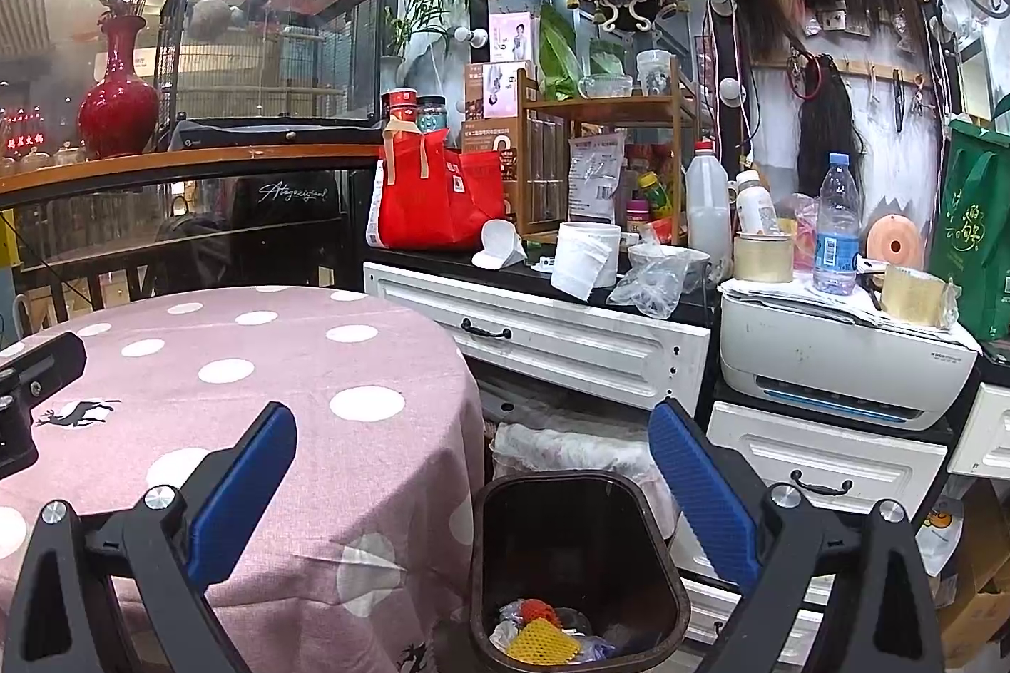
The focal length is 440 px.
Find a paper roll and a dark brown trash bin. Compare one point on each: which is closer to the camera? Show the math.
Paper roll: pixel (588, 257), depth: about 66.1 cm
Dark brown trash bin: pixel (645, 542), depth: about 41.5 cm
Depths: 41.5 < 66.1
Closer to the camera: dark brown trash bin
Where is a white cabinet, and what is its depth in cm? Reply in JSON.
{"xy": [545, 335], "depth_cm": 73.7}
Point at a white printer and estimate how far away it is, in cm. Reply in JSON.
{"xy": [844, 371], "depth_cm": 40.7}
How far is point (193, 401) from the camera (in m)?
0.37
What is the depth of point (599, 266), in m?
0.66
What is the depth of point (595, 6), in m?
0.86
